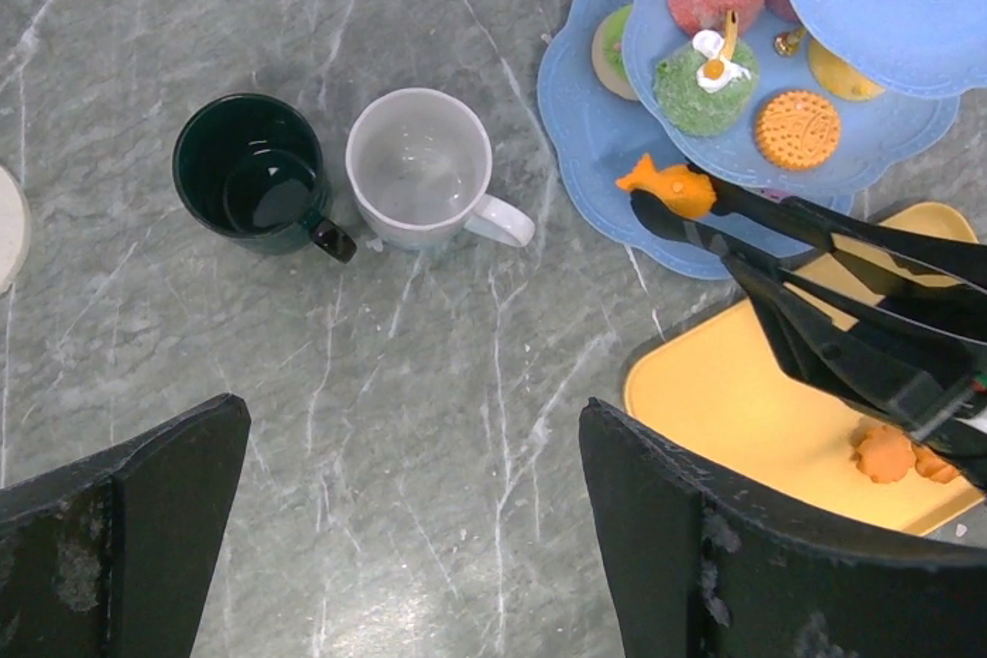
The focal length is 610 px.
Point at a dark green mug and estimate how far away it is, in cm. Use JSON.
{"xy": [250, 182], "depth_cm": 43.5}
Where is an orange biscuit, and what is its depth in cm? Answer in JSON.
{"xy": [799, 119], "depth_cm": 35.3}
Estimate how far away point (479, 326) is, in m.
0.46
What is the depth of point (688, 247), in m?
0.46
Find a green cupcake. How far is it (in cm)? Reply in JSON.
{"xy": [699, 112], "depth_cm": 34.6}
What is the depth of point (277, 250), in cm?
41.8
